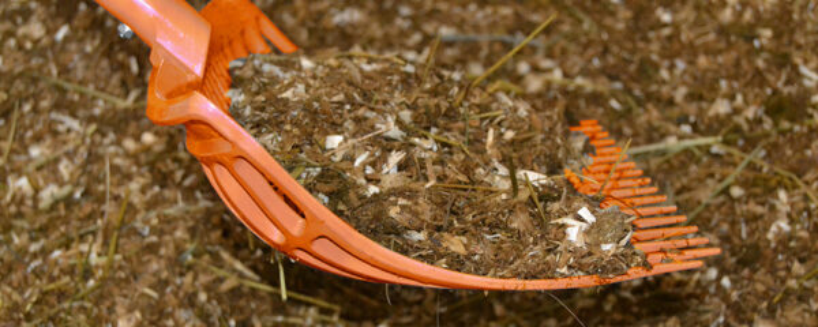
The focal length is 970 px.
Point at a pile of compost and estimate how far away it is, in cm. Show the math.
Position in the image: (431, 164)
Edge pixels: (235, 78), (644, 258)
Size in the image = √((644 − 235)² + (258 − 78)²) = 447 px
Real size ≈ 33.0 cm
Distance from the camera = focal length × real size / size in the image = 970 × 33.0 / 447 = 71.6 cm
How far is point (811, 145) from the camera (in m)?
0.881
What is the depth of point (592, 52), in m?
0.946
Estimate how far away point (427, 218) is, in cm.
68.4
